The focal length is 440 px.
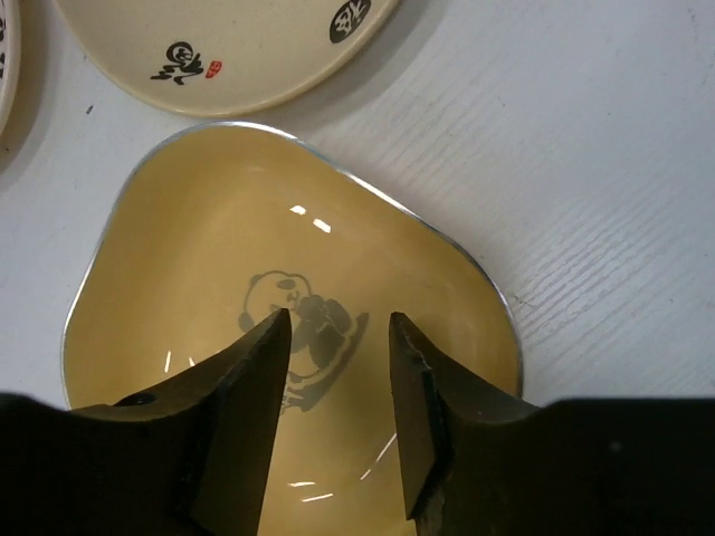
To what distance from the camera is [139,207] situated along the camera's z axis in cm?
15.8

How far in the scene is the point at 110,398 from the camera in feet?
0.561

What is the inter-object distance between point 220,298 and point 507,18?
0.140m

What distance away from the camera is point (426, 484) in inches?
2.81

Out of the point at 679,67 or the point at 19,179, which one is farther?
the point at 19,179

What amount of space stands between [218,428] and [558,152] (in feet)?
0.422

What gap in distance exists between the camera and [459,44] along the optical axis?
14.3cm

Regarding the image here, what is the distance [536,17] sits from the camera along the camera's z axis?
136 millimetres

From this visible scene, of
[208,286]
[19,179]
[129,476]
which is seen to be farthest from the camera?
[19,179]

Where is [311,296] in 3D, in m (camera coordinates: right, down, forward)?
(-0.017, 0.008, 0.160)

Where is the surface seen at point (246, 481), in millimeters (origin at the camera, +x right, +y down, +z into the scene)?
(-23, 43, 91)

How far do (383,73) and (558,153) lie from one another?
0.211 ft

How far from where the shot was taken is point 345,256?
15.8 cm

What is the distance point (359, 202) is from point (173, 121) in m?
0.085

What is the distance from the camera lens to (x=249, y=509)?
94 mm

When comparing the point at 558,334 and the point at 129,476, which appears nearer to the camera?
the point at 129,476

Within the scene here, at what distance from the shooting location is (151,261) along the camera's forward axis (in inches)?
6.60

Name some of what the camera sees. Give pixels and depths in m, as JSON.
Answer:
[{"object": "yellow plate", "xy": [212, 223], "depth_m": 0.165}]
